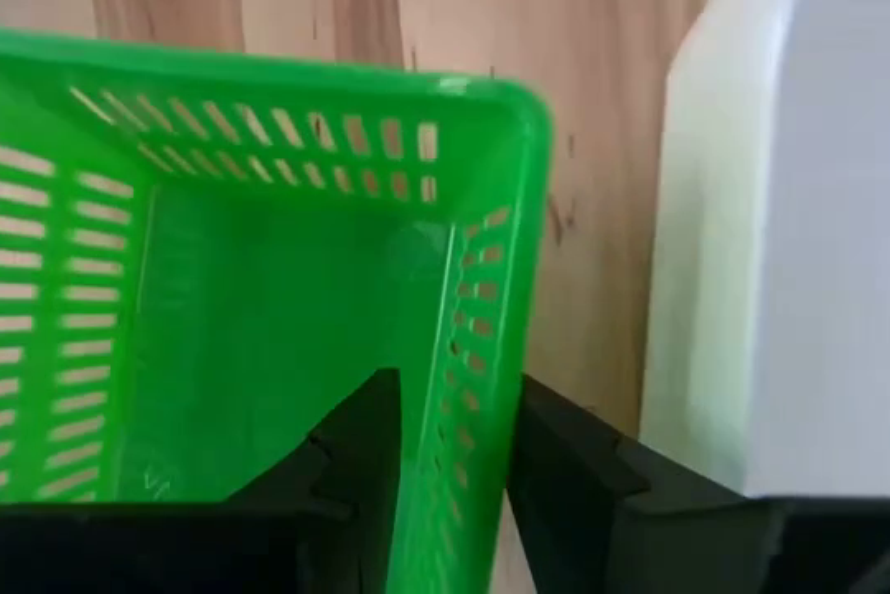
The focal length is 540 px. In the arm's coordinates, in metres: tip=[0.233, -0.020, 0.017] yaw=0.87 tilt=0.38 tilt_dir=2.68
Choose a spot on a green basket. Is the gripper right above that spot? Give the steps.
Green basket: at (203, 263)
Spot straight below the gripper: (455, 379)
Offset right in the image ≈ -0.071 m
Offset up in the image ≈ 0.032 m
Image right, in the arm's axes = (cos(yaw), sin(yaw)) = (cos(0.87), sin(0.87)) = (0.645, 0.764)
Image up, in the arm's axes = (-sin(yaw), cos(yaw)) = (-0.764, 0.645)
Move = offset right × image right + offset up × image up = -0.071 × (0.645, 0.764) + 0.032 × (-0.764, 0.645) = (-0.070, -0.034) m
Goal = tip + move = (0.233, -0.020) + (-0.070, -0.034) = (0.163, -0.054) m
Length of the move = √((-0.070)² + (-0.034)²) = 0.078 m
Lined up (within 0.02 m)? 0.078 ≥ 0.02, so no
